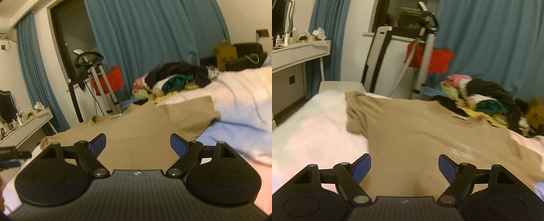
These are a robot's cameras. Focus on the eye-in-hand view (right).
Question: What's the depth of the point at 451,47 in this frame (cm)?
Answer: 124.8 cm

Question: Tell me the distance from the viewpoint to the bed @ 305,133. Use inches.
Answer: 10.6 in

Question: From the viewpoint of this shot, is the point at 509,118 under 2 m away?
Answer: yep

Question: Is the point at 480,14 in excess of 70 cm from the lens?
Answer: yep

